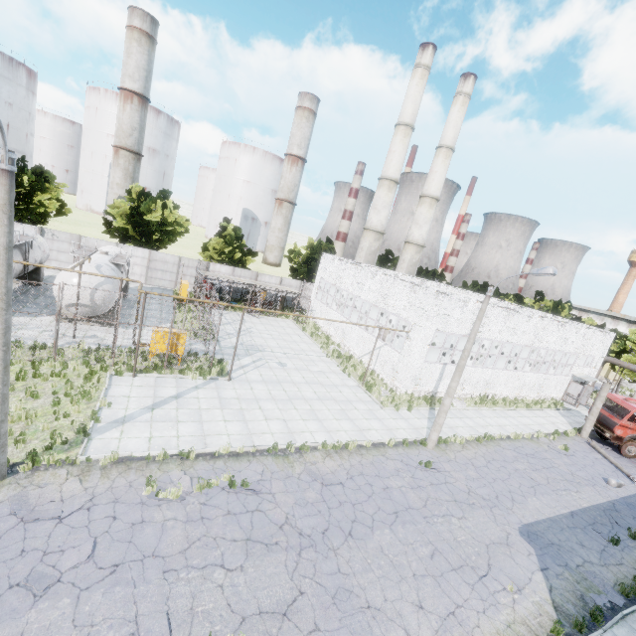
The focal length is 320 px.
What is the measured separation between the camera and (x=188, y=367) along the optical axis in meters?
18.0

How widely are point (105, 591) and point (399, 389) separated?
1900 centimetres

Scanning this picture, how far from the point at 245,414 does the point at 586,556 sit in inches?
594

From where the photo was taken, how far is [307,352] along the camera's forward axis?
87.7 feet

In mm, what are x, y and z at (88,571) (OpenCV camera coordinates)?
(-5484, 6079, 7613)

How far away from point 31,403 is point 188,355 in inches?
312

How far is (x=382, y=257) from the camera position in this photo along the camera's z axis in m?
46.0

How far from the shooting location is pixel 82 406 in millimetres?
13086

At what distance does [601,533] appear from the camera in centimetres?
1402

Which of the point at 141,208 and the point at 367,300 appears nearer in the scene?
the point at 367,300

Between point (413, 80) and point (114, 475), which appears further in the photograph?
point (413, 80)

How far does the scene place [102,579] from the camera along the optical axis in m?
7.53

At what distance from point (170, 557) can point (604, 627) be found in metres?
12.9

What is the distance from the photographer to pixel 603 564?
481 inches

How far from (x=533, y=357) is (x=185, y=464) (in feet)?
140

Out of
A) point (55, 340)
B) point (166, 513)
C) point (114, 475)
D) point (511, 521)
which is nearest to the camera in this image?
point (166, 513)

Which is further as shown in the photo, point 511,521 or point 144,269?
point 144,269

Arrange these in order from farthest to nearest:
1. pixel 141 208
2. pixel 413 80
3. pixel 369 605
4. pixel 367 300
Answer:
1. pixel 413 80
2. pixel 141 208
3. pixel 367 300
4. pixel 369 605

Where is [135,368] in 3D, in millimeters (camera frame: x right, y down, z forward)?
(-9211, 2535, 16062)

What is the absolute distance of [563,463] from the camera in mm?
19453

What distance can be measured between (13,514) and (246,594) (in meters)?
6.53

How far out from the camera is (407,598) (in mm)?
8992

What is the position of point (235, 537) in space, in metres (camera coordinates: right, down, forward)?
(-2.45, 6.48, 9.41)
